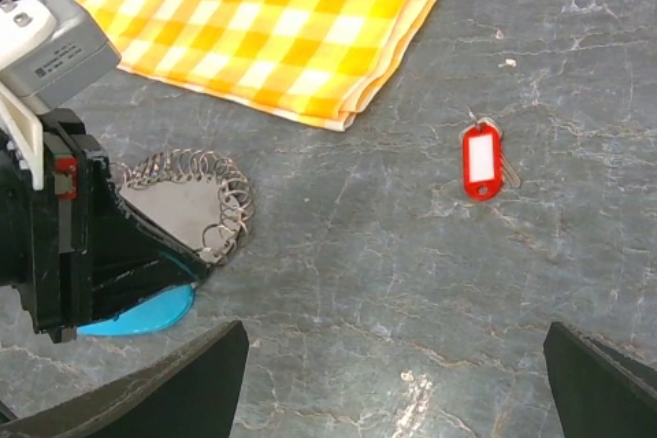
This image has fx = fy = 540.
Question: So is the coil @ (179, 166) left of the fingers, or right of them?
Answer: left

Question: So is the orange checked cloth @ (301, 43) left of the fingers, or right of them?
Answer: left

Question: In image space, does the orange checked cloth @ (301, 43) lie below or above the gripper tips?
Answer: above

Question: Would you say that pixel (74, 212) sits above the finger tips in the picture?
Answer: yep

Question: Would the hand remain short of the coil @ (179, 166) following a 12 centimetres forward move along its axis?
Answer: yep

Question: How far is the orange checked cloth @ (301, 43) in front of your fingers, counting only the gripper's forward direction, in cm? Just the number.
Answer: 30.1

